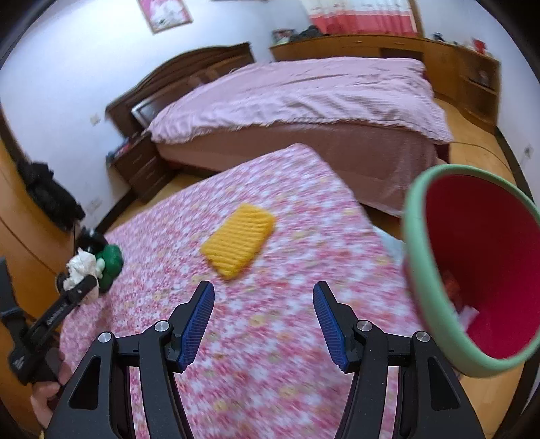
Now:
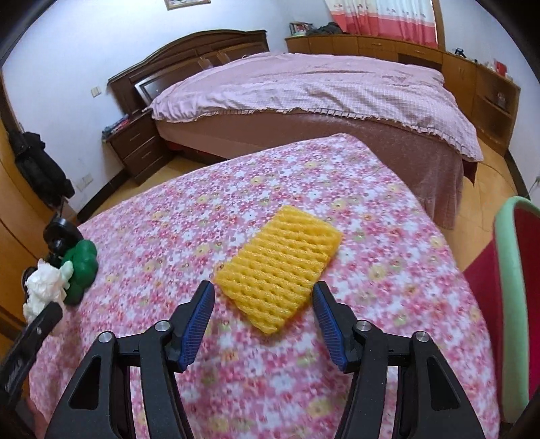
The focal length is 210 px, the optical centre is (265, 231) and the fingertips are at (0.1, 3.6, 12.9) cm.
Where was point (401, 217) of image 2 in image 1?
[323, 200]
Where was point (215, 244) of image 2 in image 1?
[202, 232]
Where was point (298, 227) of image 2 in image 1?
[249, 214]
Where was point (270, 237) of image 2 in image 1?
[232, 222]
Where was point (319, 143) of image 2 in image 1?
[276, 154]
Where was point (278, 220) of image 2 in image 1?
[238, 212]
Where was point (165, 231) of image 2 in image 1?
[171, 229]
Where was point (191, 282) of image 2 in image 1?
[188, 256]
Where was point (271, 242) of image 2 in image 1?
[232, 225]
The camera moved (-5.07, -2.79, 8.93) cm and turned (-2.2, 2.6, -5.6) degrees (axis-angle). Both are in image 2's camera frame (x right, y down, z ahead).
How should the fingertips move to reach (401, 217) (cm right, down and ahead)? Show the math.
Same point in image 1: (323, 200)
Lens distortion: too large to triangulate
Depth ~ 14.3 cm
Right of the camera ~ 11.0 cm
Down from the camera ~ -1.1 cm
Offset = (right, down, depth) - fingertips = (11.0, -1.1, 14.3) - (0.1, 3.6, 12.9) = (10.9, -4.7, 1.4) cm
Would the fingertips close on that exact spot? no
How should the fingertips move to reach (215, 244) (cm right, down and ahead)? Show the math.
Same point in image 1: (202, 232)
Lens distortion: small
Corrected for the turn = (202, 232) rotated by (2.2, -2.6, 5.6) degrees = (192, 217)
Parallax in y = 217 - 244 = -27 px
Pixels from centre = 217 - 231 = -14 px
Depth = (focal length * move down - pixels from centre * move ahead) / parallax = (210 * (-2.79) - (-14) * 8.93) / (-27) = (-585.9 - (-125.02)) / (-27) = -460.88 / (-27) = 17.1 cm
Right of the camera = (x - centre x) * depth / focal length = (215 - 265) * 17.1 / 210 = -4.1 cm
Down from the camera = (y - centre y) * depth / focal length = (244 - 231) * 17.1 / 210 = 1.1 cm
Offset = (right, down, depth) - fingertips = (-4.1, 1.1, 17.1) - (0.1, 3.6, 12.9) = (-4.2, -2.5, 4.2) cm
Would the fingertips close on that exact spot? no
